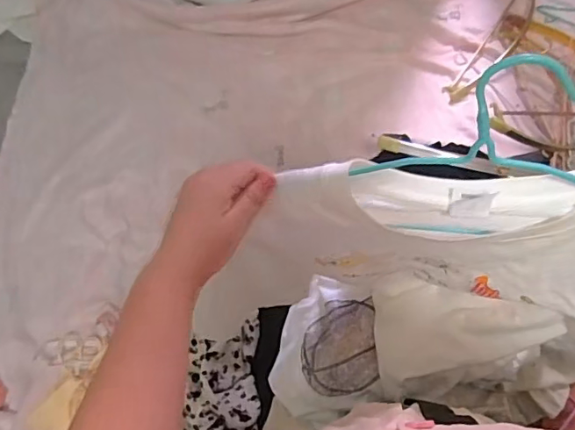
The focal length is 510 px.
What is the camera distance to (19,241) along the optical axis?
102.0cm

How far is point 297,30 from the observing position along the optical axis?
3.826 feet

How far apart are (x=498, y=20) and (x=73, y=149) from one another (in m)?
0.949

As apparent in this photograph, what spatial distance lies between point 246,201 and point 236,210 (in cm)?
1.1

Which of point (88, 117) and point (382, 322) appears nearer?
point (382, 322)

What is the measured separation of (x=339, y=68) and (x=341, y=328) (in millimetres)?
659

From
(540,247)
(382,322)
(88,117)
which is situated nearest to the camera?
(540,247)

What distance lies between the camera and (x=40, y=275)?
100.4 cm

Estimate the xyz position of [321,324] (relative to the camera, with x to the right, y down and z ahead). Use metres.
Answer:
(0.051, 0.154, 0.721)

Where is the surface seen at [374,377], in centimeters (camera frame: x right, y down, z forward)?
(11.4, 21.0, 65.4)

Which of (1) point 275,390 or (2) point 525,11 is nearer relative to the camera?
(1) point 275,390

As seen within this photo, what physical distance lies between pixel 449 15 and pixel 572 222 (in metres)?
0.904

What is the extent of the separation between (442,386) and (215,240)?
0.366 meters

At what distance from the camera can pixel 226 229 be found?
0.403 metres

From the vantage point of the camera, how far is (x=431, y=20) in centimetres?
115.4

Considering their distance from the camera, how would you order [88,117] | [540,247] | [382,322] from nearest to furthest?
[540,247]
[382,322]
[88,117]

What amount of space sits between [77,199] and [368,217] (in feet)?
2.601

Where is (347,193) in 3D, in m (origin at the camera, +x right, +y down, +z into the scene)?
(0.048, -0.017, 0.403)

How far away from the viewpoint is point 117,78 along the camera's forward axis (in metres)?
1.147

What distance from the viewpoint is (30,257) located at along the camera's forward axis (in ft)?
3.324

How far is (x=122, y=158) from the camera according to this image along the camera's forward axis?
3.572 ft

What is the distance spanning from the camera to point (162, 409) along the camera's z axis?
366 mm
